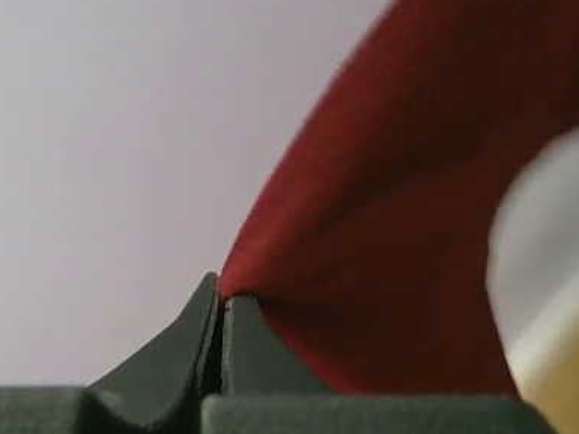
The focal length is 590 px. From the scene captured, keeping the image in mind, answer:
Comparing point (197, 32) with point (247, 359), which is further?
point (197, 32)

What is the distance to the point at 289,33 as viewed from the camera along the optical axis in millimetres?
510

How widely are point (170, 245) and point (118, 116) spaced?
128 mm

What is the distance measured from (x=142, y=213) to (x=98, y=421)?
50.4cm

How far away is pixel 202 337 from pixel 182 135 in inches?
17.06

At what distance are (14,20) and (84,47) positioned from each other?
0.057 m

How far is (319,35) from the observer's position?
0.518 m

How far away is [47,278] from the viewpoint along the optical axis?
20.48 inches

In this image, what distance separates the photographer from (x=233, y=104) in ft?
1.699

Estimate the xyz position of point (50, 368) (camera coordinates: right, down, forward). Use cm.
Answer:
(-22.7, 14.4, 54.4)

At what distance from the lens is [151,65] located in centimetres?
49.0

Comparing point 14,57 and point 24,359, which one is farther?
point 24,359

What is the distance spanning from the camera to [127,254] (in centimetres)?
53.4

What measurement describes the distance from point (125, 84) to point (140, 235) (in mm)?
136

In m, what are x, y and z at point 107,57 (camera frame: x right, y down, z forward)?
(-0.151, -0.133, 0.479)

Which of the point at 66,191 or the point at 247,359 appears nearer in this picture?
the point at 247,359

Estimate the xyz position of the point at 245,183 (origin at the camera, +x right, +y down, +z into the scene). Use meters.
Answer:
(-0.041, -0.031, 0.545)

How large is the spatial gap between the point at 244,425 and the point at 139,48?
0.491m

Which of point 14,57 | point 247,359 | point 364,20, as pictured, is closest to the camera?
point 247,359

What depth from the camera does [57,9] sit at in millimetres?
458

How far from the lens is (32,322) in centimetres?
52.7

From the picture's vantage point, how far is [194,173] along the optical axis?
1.739ft

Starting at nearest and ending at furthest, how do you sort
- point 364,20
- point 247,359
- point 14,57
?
point 247,359 < point 14,57 < point 364,20
